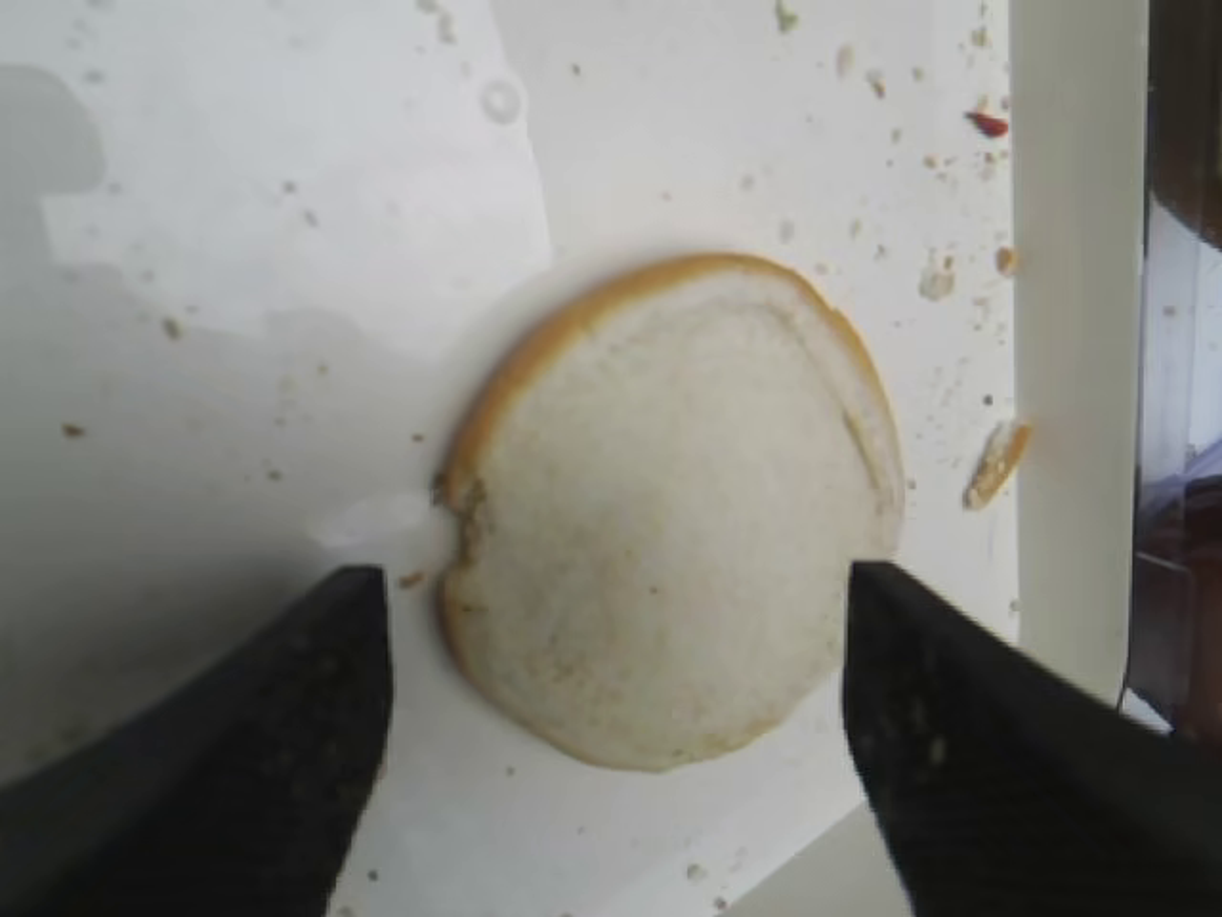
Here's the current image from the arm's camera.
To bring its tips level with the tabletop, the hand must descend 3.6 centimetres.
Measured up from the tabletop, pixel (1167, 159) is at 1.8 centimetres.
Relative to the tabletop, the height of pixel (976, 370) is 0.0 centimetres.
